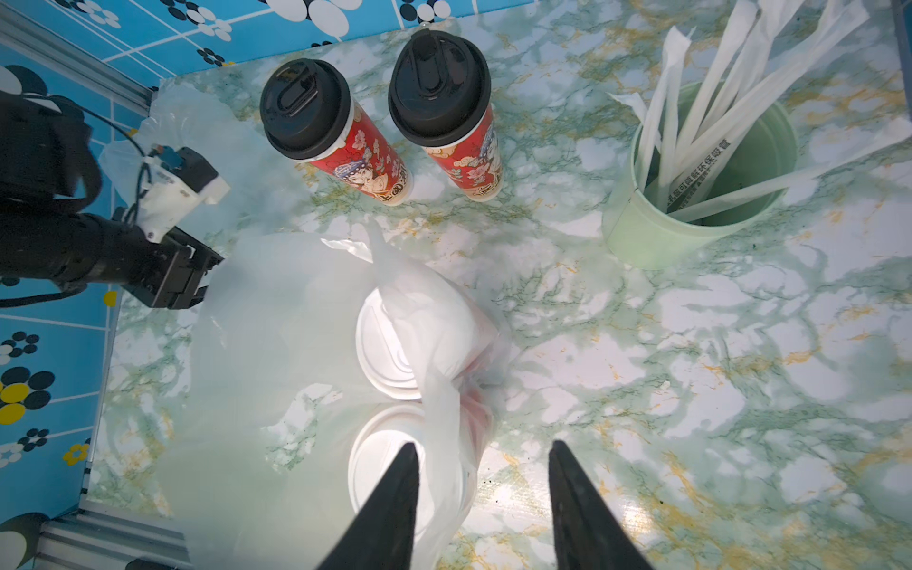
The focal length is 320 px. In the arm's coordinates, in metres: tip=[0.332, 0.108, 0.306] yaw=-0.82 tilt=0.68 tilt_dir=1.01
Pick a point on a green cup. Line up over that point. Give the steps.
Green cup: pixel (637, 231)
Where the gripper would land: (525, 375)
Gap right in the picture ~ 0.103 m
Gap up in the picture ~ 0.123 m
Picture right, in the arm's axes = (cos(yaw), sin(yaw)) = (cos(-0.82), sin(-0.82)) = (0.682, -0.731)
Picture up, in the arm's axes = (-sin(yaw), cos(yaw)) = (0.731, 0.682)
Move = gap right * picture right + gap up * picture up = 0.103 * (0.682, -0.731) + 0.123 * (0.731, 0.682) = (0.160, 0.009) m
Goal = tip + move = (0.332, 0.108) + (0.160, 0.009) = (0.492, 0.117) m
Distance to move = sqrt(0.160**2 + 0.009**2) = 0.160 m
Lined up to begin with (within 0.02 m)? 0.160 >= 0.02, so no
